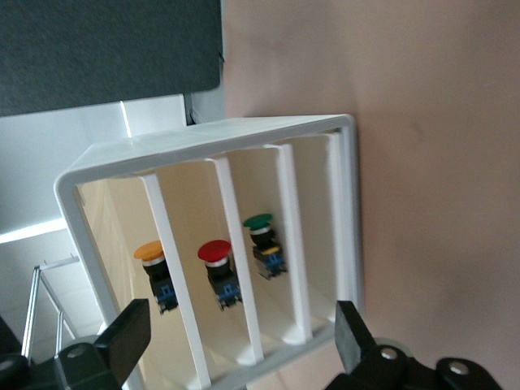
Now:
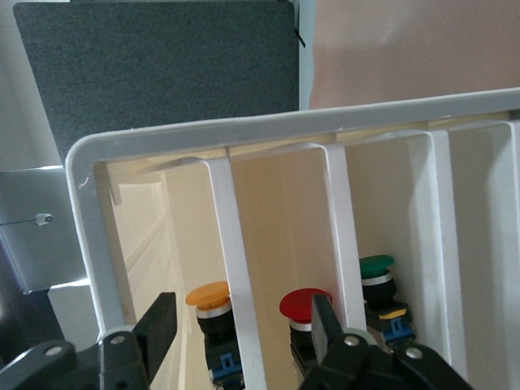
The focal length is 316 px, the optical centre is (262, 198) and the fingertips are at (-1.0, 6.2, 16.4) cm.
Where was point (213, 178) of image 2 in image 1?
[147, 186]
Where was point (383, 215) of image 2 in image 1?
[265, 188]
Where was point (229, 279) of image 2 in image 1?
[162, 242]
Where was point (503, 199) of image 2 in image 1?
[332, 177]
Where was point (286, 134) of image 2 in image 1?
[189, 157]
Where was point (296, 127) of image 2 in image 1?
[195, 153]
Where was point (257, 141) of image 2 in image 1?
[172, 162]
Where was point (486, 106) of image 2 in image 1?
[312, 129]
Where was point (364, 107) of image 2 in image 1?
[236, 137]
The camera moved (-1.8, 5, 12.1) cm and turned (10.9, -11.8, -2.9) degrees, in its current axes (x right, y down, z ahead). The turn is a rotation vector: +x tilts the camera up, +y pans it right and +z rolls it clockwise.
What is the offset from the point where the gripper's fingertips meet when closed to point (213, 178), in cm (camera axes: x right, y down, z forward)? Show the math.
In image 1: (147, 186)
Lens distortion: small
With the camera's turn undone = (147, 186) rotated by (-10.9, 11.8, 2.9) degrees = (215, 242)
Shift in y = 242 - 178 = 64 px
Pixels from centre = 242 - 198 = 44 px
Depth = (focal length · move down - pixels from centre · move ahead) / shift = (316 · 5 - 44 · 12.1) / 64 = (1580 - 532.4) / 64 = 1047.6 / 64 = 16.4 cm
Right of the camera = (x - centre x) · depth / focal length = (213 - 262) · 16.4 / 316 = -2.5 cm
Down from the camera = (y - centre y) · depth / focal length = (178 - 198) · 16.4 / 316 = -1.0 cm
From the fingertips = (right, down, depth) - fingertips = (-2.5, -1.0, 16.4) - (-1.0, 6.2, 16.4) = (-1.5, -7.2, 0.0) cm
Would the fingertips close on that exact spot? no
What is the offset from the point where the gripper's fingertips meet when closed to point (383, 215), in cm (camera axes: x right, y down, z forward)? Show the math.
In image 1: (265, 188)
Lens distortion: small
With the camera's turn undone = (265, 188) rotated by (-10.9, 11.8, 2.9) degrees = (331, 251)
Shift in x = 331 - 383 = -52 px
Pixels from centre = 331 - 262 = 69 px
Depth = (focal length · move right - pixels from centre · move ahead) / shift = (316 · (-1.8) - 69 · 12.1) / (-52) = (-568.8 - 834.9) / (-52) = -1403.7 / (-52) = 27.0 cm
Right of the camera = (x - centre x) · depth / focal length = (383 - 262) · 27.0 / 316 = 10.3 cm
Down from the camera = (y - centre y) · depth / focal length = (215 - 198) · 27.0 / 316 = 1.5 cm
From the fingertips = (right, down, depth) - fingertips = (10.3, 1.5, 27.0) - (-1.0, 6.2, 16.4) = (11.3, -4.7, 10.6) cm
Would the fingertips close on that exact spot? no
